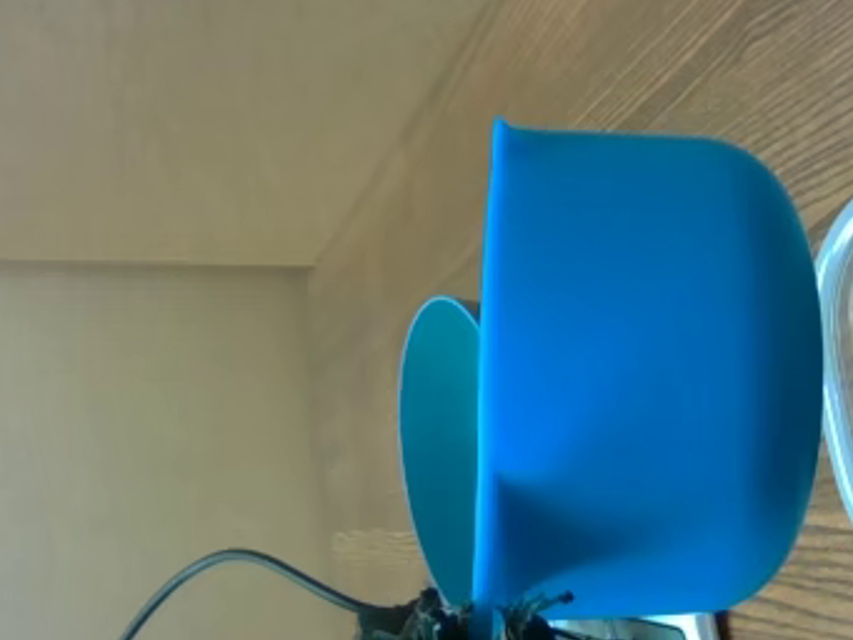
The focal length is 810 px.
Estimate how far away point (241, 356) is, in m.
1.14
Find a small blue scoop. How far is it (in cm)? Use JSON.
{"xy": [649, 293], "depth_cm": 9.4}
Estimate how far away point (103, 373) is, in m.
1.05
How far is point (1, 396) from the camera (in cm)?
98.8
